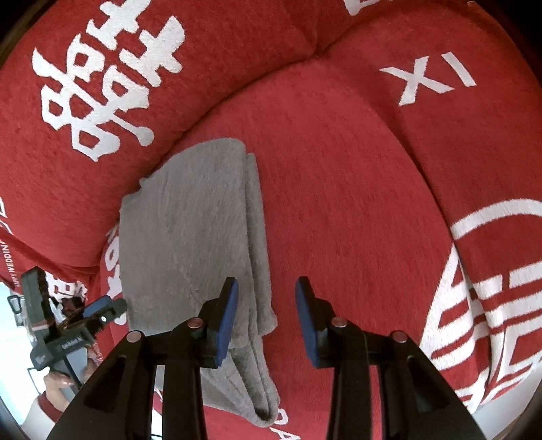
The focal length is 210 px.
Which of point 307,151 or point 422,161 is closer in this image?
point 422,161

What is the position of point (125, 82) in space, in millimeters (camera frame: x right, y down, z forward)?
(-146, -150, 137)

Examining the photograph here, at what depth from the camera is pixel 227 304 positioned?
95 millimetres

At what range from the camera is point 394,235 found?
135 mm

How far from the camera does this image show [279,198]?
7.12 inches

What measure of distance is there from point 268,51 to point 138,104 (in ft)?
0.52

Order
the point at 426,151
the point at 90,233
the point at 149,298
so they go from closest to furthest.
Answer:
the point at 426,151 → the point at 149,298 → the point at 90,233

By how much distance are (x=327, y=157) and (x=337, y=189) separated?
0.03 m

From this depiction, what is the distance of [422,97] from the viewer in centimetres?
12.2

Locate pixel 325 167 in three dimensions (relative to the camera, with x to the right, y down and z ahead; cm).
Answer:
(5.0, -5.2, 16.8)

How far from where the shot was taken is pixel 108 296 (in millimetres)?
185

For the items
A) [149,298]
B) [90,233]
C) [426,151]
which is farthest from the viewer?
[90,233]

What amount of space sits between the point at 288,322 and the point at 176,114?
253 mm

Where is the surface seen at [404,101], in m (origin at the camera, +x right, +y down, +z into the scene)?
(0.128, -0.118, 0.135)

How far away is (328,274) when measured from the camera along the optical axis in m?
0.15

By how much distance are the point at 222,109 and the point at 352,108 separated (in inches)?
6.31

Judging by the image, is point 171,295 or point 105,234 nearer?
point 171,295

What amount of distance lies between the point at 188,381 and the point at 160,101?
246 millimetres

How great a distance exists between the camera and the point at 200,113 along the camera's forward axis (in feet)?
0.75

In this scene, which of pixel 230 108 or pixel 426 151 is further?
pixel 230 108

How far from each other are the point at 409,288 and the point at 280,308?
10.4 centimetres

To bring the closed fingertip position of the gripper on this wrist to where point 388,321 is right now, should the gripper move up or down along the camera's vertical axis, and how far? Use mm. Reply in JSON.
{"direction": "down", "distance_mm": 33}

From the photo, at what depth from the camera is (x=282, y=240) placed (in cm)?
17.3

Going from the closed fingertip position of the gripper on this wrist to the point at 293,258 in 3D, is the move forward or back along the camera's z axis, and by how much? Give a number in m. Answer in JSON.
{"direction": "forward", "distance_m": 0.037}

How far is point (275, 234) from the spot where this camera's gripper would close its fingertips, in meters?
0.06

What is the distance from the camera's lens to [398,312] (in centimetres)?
11.9

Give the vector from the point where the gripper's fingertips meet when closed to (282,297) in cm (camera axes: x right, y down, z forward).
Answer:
(1.2, 2.1, 3.5)
